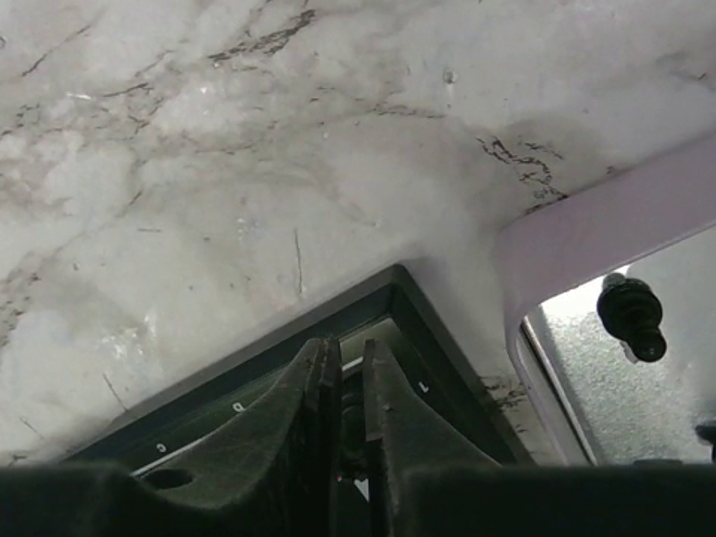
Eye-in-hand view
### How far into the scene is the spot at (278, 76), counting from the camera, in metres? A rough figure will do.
0.17 metres

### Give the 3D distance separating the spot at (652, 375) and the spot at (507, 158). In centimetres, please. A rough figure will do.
8 centimetres

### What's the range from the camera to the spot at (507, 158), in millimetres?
169 millimetres

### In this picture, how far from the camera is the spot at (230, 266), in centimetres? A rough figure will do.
19 centimetres

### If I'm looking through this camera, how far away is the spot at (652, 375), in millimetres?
186 millimetres

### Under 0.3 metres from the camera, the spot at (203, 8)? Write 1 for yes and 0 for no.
1

